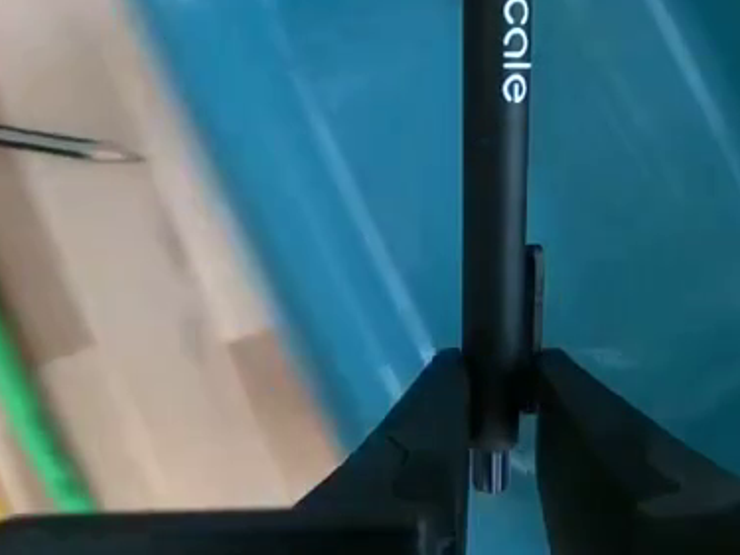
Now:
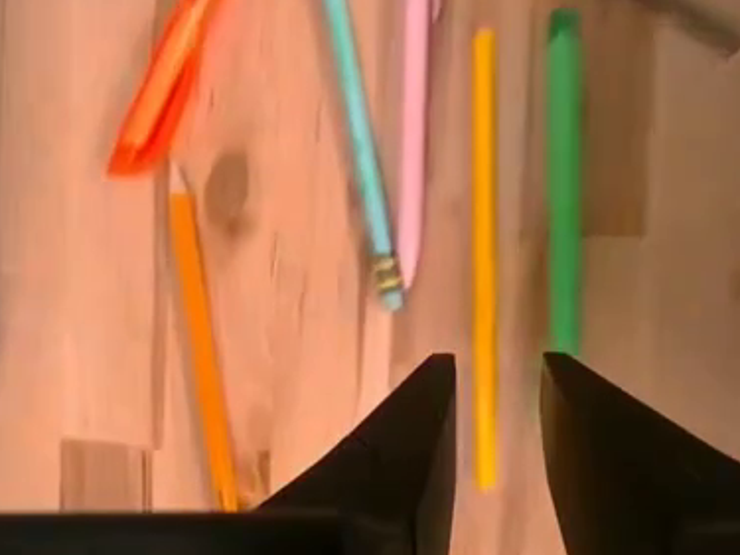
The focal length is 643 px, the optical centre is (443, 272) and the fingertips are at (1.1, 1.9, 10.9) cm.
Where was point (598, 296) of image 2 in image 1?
[76, 412]
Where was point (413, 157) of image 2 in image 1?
out of view
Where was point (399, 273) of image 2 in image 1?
out of view
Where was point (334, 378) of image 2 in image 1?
out of view
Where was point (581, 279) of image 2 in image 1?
[48, 405]
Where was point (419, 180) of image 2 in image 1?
out of view
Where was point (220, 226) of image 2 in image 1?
out of view
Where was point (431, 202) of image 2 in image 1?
out of view
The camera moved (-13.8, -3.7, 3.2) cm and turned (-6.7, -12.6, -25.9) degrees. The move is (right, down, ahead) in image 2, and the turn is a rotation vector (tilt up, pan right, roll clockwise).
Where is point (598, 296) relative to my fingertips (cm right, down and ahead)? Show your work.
In image 1: (76, 412)
Lens distortion: small
Without the rotation = (76, 412) rotated by (6.7, 12.6, 25.9) degrees = (237, 201)
Shift in x = 237 − 598 = -361 px
Pixels from centre = 237 − 443 = -206 px
Depth = (focal length × move right − pixels from centre × move ahead) / shift = (643 × (-13.8) − (-206) × 3.2) / (-361) = (-8873.4 − (-659.2)) / (-361) = -8214.2 / (-361) = 22.8 cm
Right of the camera = (x − centre x) × depth / focal length = (598 − 443) × 22.8 / 643 = 5.5 cm
Down from the camera = (y − centre y) × depth / focal length = (296 − 272) × 22.8 / 643 = 0.9 cm
Offset = (right, down, depth) − fingertips = (5.5, 0.9, 22.8) − (1.1, 1.9, 10.9) = (4.4, -1.0, 11.9) cm
Between the fingers? no
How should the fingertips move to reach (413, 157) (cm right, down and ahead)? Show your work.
In image 1: out of view, so can't triangulate
Depth ≈ 22.8 cm
Right of the camera = (x − centre x) × depth / focal length = (413 − 443) × 22.8 / 643 = -1.1 cm
Down from the camera = (y − centre y) × depth / focal length = (157 − 272) × 22.8 / 643 = -4.1 cm
Offset = (right, down, depth) − fingertips = (-1.1, -4.1, 22.8) − (1.1, 1.9, 10.9) = (-2.2, -6.0, 11.9) cm
Between the fingers? no
